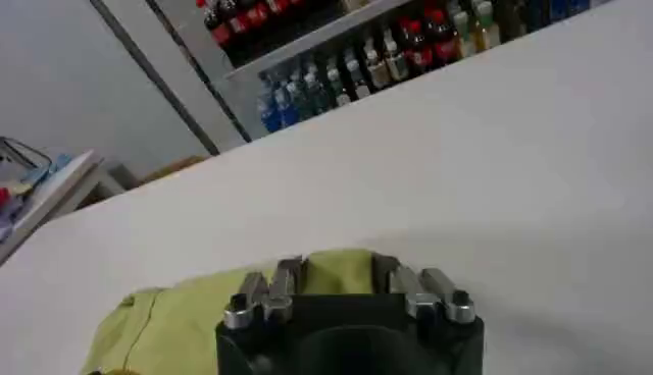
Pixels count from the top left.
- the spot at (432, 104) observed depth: 36.7 centimeters
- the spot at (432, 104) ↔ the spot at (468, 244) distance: 19.2 centimeters
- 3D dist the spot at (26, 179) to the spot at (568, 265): 136.6 centimeters
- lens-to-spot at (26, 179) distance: 103.0 centimeters
